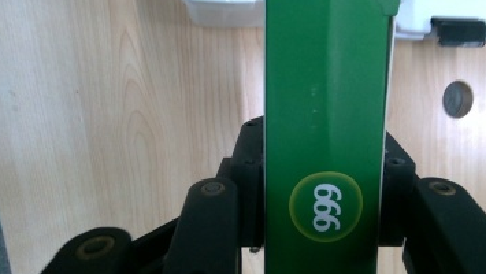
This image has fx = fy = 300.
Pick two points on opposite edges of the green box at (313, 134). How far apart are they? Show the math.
Actual span ≈ 2.9 cm
Edges: (264, 134), (382, 135)
Apparent span = √((382 - 264)² + (135 - 134)²) = 118 px
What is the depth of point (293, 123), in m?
0.07
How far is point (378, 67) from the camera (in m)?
0.07
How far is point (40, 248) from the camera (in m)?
0.28
